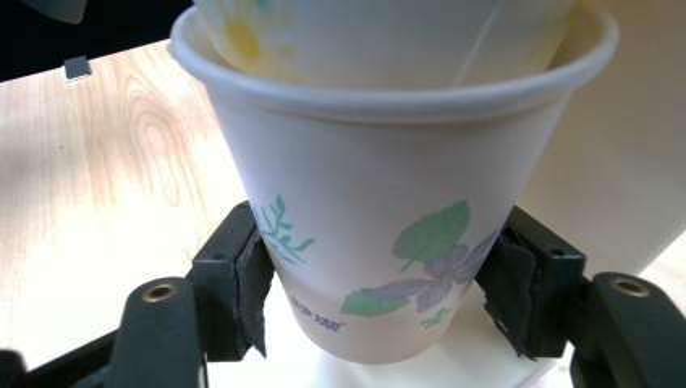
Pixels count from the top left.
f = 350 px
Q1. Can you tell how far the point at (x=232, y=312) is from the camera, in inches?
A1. That's 2.8 in.

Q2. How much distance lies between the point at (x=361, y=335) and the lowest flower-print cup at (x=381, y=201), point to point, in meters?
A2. About 0.042 m.

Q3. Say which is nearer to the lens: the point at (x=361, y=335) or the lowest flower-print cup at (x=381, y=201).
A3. I'd say the lowest flower-print cup at (x=381, y=201).

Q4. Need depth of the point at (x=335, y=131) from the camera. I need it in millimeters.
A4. Looks like 42 mm.

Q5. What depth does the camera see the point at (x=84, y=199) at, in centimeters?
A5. About 22.1 cm from the camera.

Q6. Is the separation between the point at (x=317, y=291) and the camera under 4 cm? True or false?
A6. false

